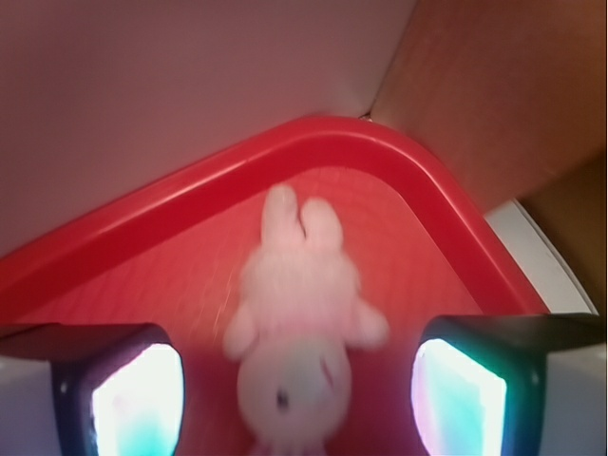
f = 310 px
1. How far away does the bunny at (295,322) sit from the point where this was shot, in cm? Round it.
About 10 centimetres from the camera.
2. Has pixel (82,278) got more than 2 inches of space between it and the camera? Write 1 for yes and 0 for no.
1
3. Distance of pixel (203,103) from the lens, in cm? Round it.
About 11 centimetres from the camera.
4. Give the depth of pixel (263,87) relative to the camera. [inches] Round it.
It's 5 inches away.
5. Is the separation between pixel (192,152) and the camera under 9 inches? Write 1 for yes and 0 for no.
1
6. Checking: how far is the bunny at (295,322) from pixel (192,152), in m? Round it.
Straight line: 0.08 metres.
